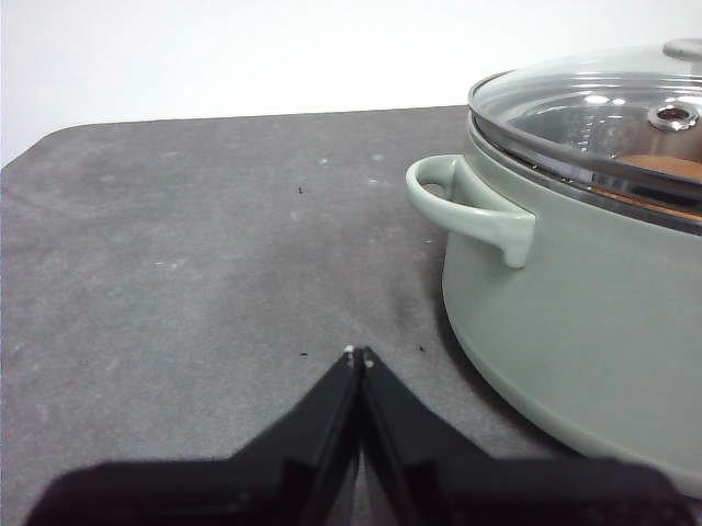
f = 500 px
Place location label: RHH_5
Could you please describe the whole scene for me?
A pale green pot with a clear lid and a looped side handle sits on the right of a dark grey, slightly marked surface. The dark fingers of a gripper reach in from the bottom edge, and the background behind the surface is plain and white. The rest of the surface is mostly empty, apart from a few small specks.
Of pixel (444, 342) and pixel (514, 397), which sits deeper in the scene? Tell me briefly.
pixel (444, 342)
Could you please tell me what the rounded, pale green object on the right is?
A cooking pot
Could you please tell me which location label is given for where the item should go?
The item should go to the location labelled RHH_5.
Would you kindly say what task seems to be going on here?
The gripper seems to be near a covered pot, perhaps to handle it or its lid, but the exact task isn't clear.
